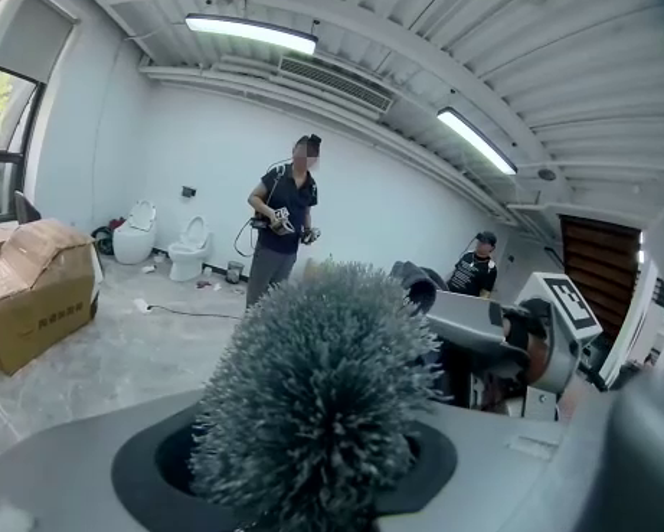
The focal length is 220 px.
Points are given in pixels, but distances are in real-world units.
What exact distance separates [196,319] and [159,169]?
2.236 m

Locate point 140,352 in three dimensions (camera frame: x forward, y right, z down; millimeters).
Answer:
(1019, -1231, 572)

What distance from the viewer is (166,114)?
6.889 feet

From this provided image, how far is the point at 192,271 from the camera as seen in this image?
233.7cm

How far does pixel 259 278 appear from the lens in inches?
66.72

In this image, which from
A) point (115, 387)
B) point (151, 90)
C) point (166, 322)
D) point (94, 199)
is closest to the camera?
point (115, 387)

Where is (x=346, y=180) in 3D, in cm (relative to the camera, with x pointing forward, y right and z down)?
(298.5, 22.3, -118.6)

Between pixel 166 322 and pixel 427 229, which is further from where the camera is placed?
pixel 427 229

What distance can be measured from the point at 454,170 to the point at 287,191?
2898 millimetres

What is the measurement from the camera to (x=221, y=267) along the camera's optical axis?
110.84 inches

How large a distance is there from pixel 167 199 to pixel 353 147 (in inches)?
105.84

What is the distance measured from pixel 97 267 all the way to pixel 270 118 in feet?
8.764

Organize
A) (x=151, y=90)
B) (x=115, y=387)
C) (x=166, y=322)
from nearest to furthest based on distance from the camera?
(x=115, y=387) < (x=166, y=322) < (x=151, y=90)

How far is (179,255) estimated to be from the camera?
6.784ft

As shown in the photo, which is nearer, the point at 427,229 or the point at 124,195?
the point at 124,195

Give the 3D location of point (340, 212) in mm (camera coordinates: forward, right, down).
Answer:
(3063, 131, -751)

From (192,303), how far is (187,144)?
7.079 ft

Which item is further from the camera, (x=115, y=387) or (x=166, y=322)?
(x=166, y=322)

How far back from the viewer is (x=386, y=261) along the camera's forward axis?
3.428m

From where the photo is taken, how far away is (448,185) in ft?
11.155

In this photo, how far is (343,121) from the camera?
250.1 centimetres

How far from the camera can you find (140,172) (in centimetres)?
216.5

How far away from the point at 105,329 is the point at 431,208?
14.002 feet
